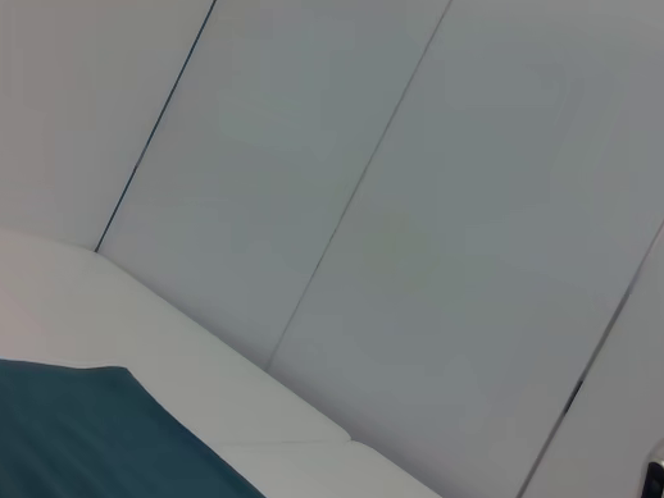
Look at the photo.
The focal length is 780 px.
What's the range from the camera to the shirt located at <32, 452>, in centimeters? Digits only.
54.9
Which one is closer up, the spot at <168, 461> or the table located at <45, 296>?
spot at <168, 461>
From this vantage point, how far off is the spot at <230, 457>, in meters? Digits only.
0.724
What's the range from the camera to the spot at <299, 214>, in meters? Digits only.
1.120
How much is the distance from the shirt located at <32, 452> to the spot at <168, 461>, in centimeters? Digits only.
12.9
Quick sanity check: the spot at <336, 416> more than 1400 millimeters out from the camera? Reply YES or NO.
NO
